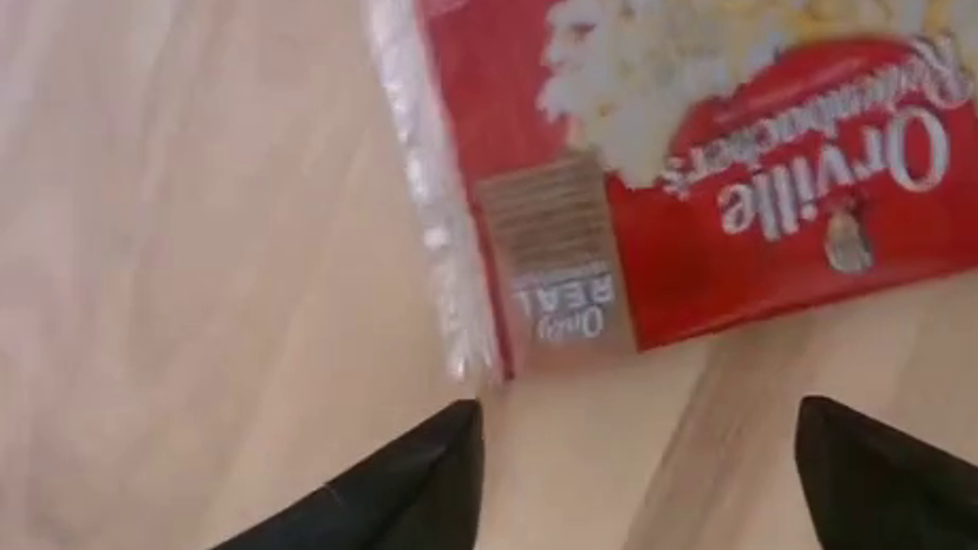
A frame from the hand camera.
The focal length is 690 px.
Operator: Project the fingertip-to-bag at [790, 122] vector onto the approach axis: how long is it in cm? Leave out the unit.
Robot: 5.9
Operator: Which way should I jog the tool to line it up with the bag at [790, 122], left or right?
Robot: right
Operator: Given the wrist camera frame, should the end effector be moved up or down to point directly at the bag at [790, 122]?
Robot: up
